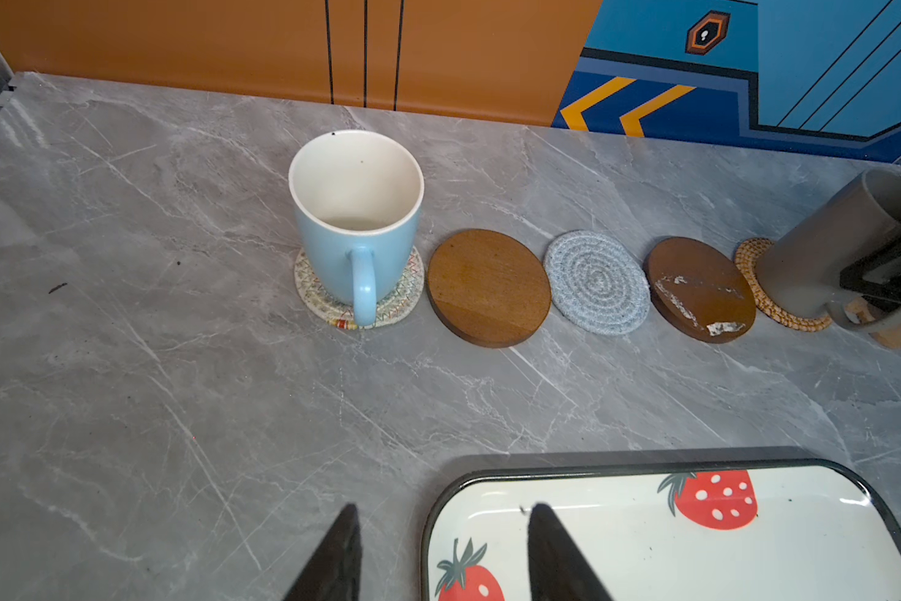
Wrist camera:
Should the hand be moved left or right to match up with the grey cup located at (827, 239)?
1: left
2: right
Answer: 2
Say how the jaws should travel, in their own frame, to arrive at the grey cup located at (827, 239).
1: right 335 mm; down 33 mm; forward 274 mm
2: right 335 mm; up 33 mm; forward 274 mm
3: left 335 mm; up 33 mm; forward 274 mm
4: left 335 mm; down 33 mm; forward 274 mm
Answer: 1
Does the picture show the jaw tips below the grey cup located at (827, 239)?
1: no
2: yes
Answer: 2
